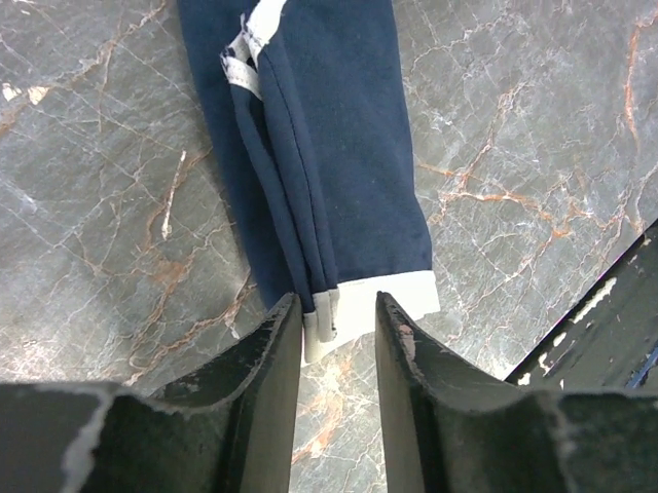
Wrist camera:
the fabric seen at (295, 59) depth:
6.9in
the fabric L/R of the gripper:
Left
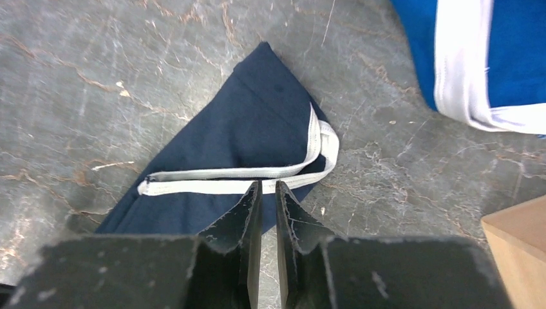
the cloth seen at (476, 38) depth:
5.5in
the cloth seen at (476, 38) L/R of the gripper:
Right
